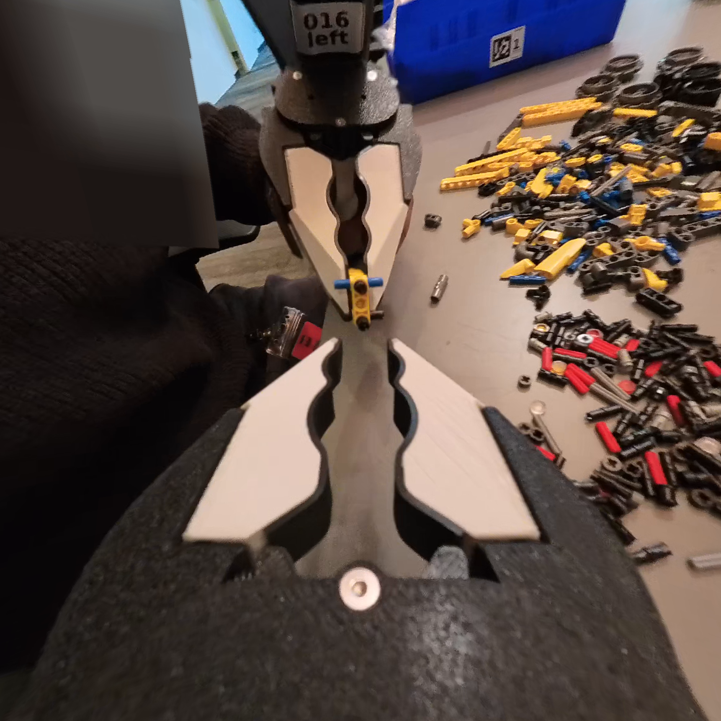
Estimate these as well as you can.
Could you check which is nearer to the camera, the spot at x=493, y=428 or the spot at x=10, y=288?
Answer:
spot at x=493, y=428
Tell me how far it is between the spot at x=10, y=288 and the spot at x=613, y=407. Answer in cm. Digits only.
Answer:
30.1
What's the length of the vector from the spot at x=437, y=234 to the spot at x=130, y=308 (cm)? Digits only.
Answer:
24.5
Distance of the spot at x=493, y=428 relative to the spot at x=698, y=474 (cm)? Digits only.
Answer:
12.8
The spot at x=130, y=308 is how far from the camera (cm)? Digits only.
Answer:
22.8
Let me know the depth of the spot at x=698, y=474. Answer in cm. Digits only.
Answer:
14.0
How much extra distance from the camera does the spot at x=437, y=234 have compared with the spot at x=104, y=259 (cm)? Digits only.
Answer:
9.7
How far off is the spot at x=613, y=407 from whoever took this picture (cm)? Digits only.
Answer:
16.8
